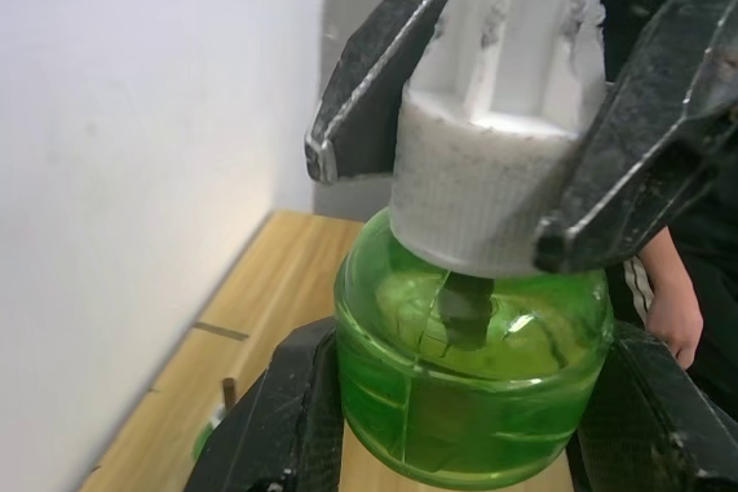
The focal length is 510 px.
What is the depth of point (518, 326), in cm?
6.4
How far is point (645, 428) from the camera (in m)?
0.065
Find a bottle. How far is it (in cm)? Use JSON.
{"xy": [469, 372], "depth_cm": 6.4}
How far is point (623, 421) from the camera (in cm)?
7.0
